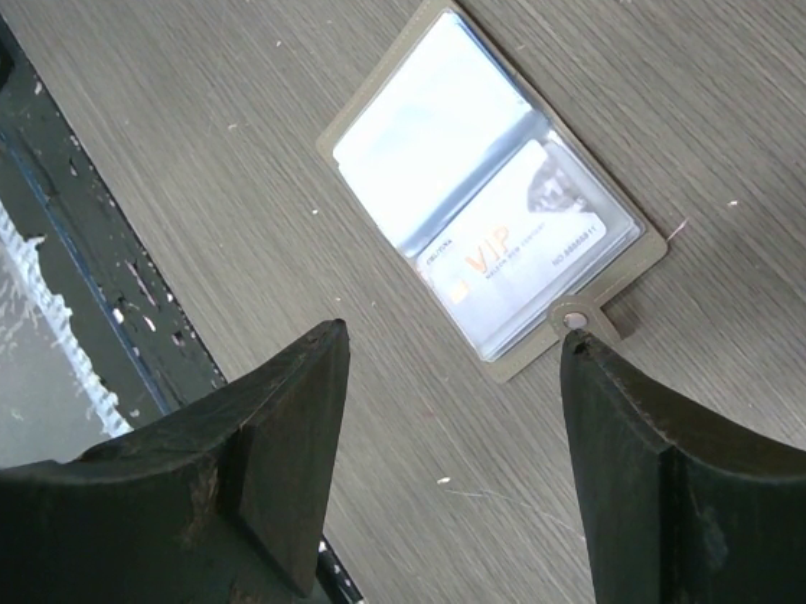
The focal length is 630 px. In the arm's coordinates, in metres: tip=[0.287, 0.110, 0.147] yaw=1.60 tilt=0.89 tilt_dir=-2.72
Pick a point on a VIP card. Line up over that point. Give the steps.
VIP card: at (515, 251)
Going straight down, the gripper lands at: (588, 287)
Offset right in the picture ~ -0.034 m
Offset up in the picture ~ 0.015 m
Picture right, in the arm's axes = (cos(yaw), sin(yaw)) = (cos(1.60), sin(1.60)) = (-0.029, 1.000)
Picture up, in the arm's axes = (-sin(yaw), cos(yaw)) = (-1.000, -0.029)
Move = offset right * picture right + offset up * picture up = -0.034 * (-0.029, 1.000) + 0.015 * (-1.000, -0.029) = (-0.014, -0.034) m
Target = tip + move = (0.287, 0.110) + (-0.014, -0.034) = (0.273, 0.076) m
Length of the move = sqrt((-0.014)**2 + (-0.034)**2) = 0.037 m
Lined up to begin with (within 0.02 m)? 0.037 >= 0.02, so no
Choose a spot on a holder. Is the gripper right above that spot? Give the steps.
Holder: at (488, 179)
Going straight down, the gripper lands at: (588, 287)
Offset right in the picture ~ -0.047 m
Offset up in the picture ~ 0.047 m
Picture right, in the arm's axes = (cos(yaw), sin(yaw)) = (cos(1.60), sin(1.60)) = (-0.029, 1.000)
Picture up, in the arm's axes = (-sin(yaw), cos(yaw)) = (-1.000, -0.029)
Move = offset right * picture right + offset up * picture up = -0.047 * (-0.029, 1.000) + 0.047 * (-1.000, -0.029) = (-0.046, -0.048) m
Target = tip + move = (0.287, 0.110) + (-0.046, -0.048) = (0.241, 0.062) m
Length of the move = sqrt((-0.046)**2 + (-0.048)**2) = 0.066 m
Lined up (within 0.02 m)? 0.066 >= 0.02, so no
